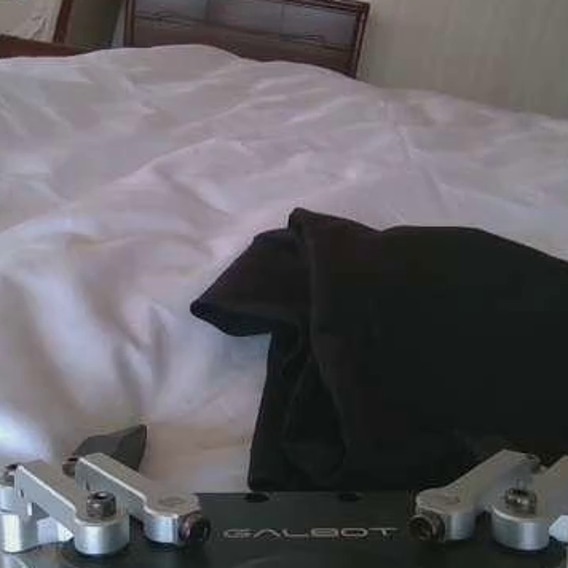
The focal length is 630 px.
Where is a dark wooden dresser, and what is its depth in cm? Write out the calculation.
Pixel: (256, 21)
Opposite edges: (128, 5), (362, 37)
Apparent span = sqrt((362 - 128)^2 + (37 - 5)^2) = 236 px
Physical span: about 112.6 cm
Distance = focal length * physical span / apparent span = 630 * 112.6 / 236 = 300.6 cm
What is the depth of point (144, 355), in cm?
22.9
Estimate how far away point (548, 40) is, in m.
3.346
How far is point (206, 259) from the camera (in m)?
0.305
